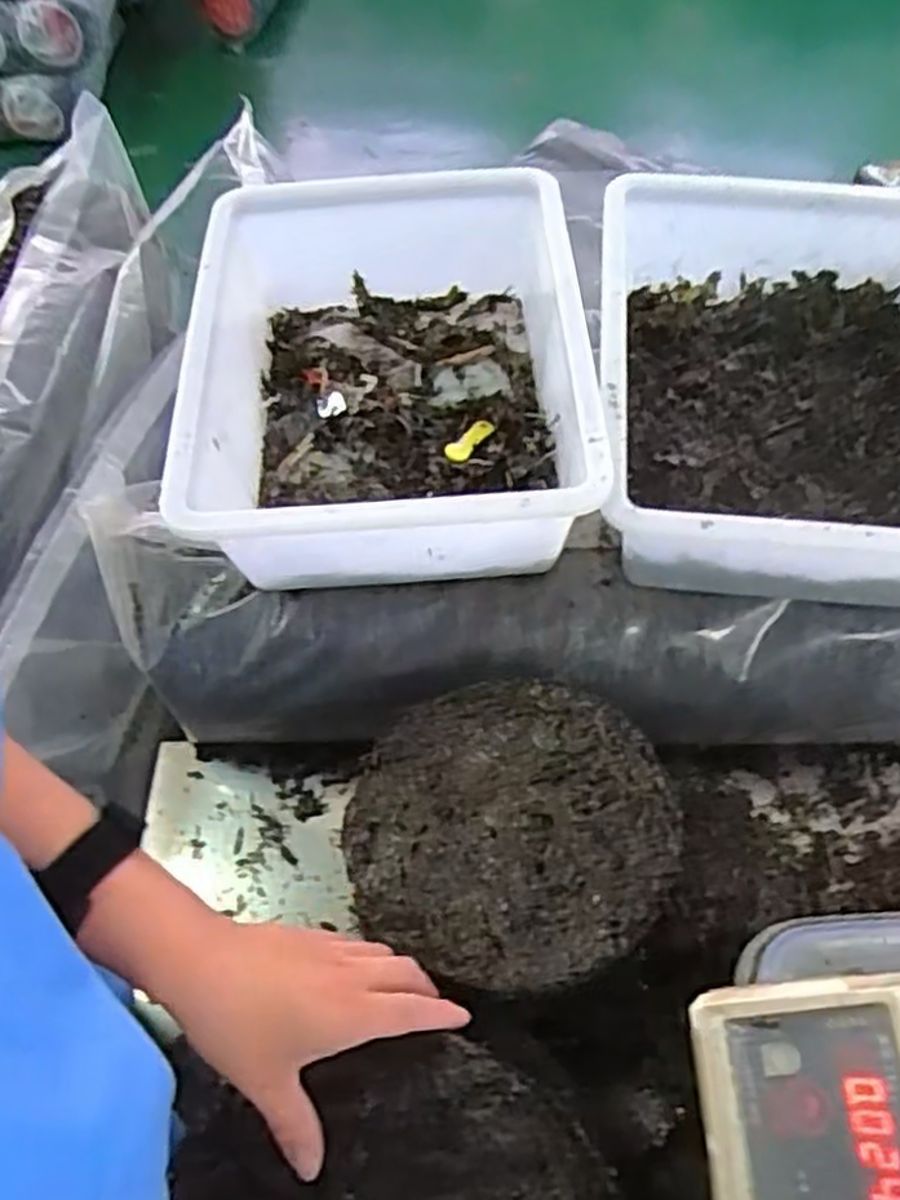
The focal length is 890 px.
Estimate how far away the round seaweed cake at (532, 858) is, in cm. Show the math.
Edge pixels: (342, 838), (683, 838)
Real span ≈ 21.5 cm
Apparent span = 683 − 342 = 341 px
Depth = focal length × real span / apparent span = 890 × 21.5 / 341 = 56.1 cm
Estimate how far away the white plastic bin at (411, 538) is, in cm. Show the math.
Edge pixels: (163, 466), (613, 466)
Real span ≈ 34.5 cm
Apparent span = 613 − 163 = 450 px
Depth = focal length × real span / apparent span = 890 × 34.5 / 450 = 68.2 cm
